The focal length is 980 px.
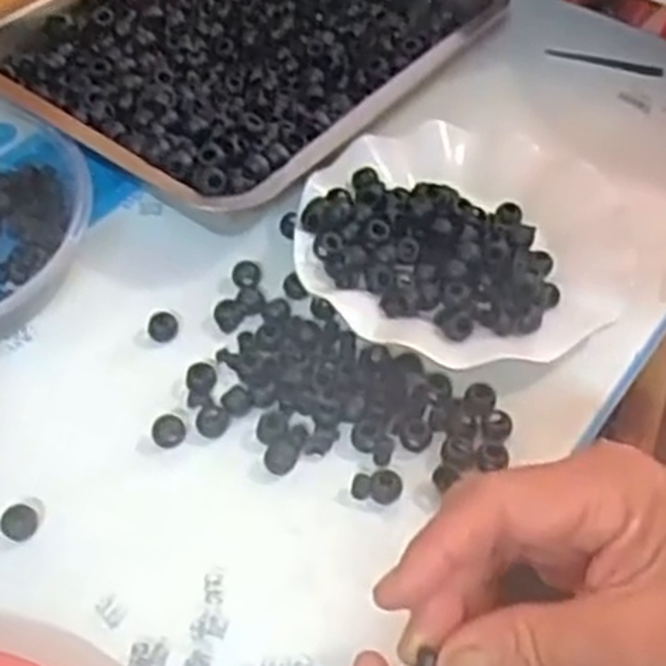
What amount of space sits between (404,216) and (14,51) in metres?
0.279

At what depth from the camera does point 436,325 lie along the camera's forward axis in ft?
1.677

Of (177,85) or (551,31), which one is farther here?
(551,31)

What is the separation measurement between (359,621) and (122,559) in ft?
0.349

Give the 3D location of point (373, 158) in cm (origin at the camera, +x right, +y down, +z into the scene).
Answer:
(2.4, -10.4, 57.9)

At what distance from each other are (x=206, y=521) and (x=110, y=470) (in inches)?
2.16

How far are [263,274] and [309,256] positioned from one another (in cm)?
3.6

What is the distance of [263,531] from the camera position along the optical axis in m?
0.445

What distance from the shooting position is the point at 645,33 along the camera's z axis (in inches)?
27.86

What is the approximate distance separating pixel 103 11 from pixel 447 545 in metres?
0.476

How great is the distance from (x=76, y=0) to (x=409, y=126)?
0.789 ft

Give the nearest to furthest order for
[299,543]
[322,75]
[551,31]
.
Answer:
[299,543]
[322,75]
[551,31]

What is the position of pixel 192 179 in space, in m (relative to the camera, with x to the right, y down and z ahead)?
(-0.075, -0.082, 0.521)

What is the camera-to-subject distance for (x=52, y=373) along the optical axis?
19.54 inches

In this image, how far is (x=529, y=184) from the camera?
1.887 feet

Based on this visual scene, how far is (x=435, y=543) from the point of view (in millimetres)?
299

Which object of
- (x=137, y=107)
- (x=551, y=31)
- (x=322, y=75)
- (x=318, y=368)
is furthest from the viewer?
(x=551, y=31)

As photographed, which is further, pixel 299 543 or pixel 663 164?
pixel 663 164

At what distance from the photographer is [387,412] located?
18.73 inches

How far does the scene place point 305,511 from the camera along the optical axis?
1.487ft

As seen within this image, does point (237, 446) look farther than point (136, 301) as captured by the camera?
No

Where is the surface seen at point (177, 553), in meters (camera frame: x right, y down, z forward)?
(-0.068, 0.097, 0.434)

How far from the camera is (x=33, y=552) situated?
434 mm
